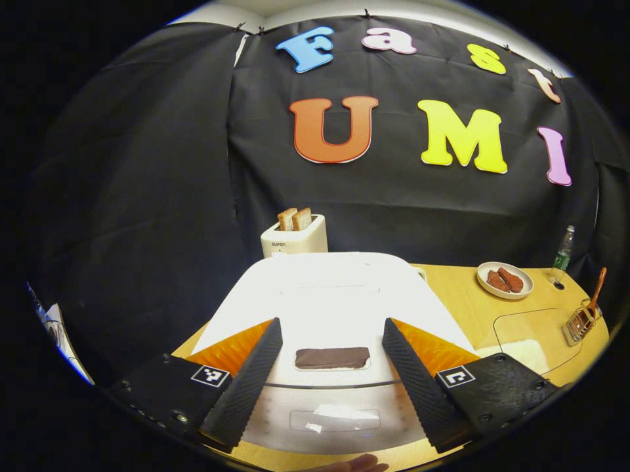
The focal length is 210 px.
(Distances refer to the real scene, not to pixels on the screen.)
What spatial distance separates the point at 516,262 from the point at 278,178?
3.289 feet

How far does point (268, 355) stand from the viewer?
0.363ft

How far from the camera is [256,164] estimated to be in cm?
71.7

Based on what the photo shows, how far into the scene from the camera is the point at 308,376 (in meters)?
0.113

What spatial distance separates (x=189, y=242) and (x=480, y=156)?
1.055 m

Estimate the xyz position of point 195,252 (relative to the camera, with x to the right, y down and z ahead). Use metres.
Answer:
(-0.435, 0.065, 0.666)

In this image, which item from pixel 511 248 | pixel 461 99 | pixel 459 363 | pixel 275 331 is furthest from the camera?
pixel 511 248

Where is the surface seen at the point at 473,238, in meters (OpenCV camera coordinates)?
(0.547, 0.010, 0.576)

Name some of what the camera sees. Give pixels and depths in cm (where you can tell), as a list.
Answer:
- white rice cooker (328, 301)
- counter (459, 308): 35.4 cm
- wooden spoon (596, 288)
- chopstick holder (580, 321)

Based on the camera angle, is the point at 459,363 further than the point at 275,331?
No

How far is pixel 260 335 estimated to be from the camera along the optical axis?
0.125 metres

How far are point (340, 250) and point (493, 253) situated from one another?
58.6 cm

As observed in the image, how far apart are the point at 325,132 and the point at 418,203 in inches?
16.53

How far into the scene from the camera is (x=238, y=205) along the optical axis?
781mm

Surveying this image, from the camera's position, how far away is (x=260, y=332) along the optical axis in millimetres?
130

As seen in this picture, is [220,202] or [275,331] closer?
[275,331]

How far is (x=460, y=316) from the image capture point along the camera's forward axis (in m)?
0.328

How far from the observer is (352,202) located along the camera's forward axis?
2.231 feet
